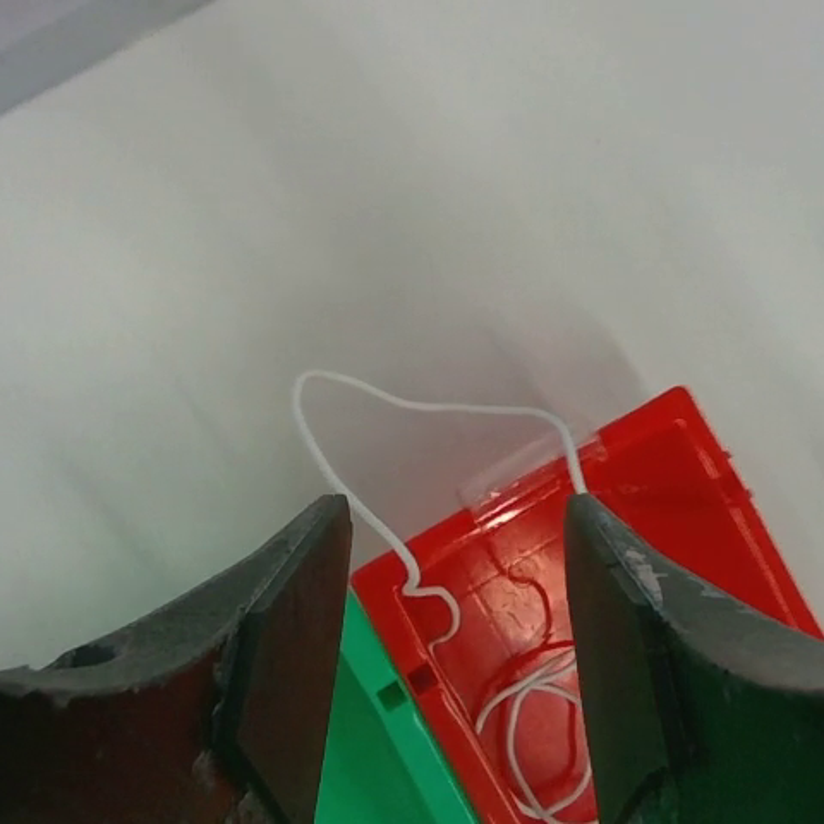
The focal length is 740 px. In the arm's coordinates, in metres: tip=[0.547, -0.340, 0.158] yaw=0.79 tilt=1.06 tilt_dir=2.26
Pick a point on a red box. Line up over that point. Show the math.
Red box: pixel (663, 479)
Spot straight below the gripper: (393, 521)
Error right in the image ≈ 0.083 m
Error up in the image ≈ 0.012 m
Image right, in the arm's axes = (cos(yaw), sin(yaw)) = (cos(0.79), sin(0.79)) = (0.704, 0.710)
Image up, in the arm's axes = (-sin(yaw), cos(yaw)) = (-0.710, 0.704)
Move = error right × image right + error up × image up = 0.083 × (0.704, 0.710) + 0.012 × (-0.710, 0.704) = (0.050, 0.067) m
Goal = tip + move = (0.547, -0.340) + (0.050, 0.067) = (0.597, -0.273) m
Distance to move = √(0.050² + 0.067²) = 0.084 m
Lined up to begin with (within 0.02 m)? 0.084 ≥ 0.02, so no
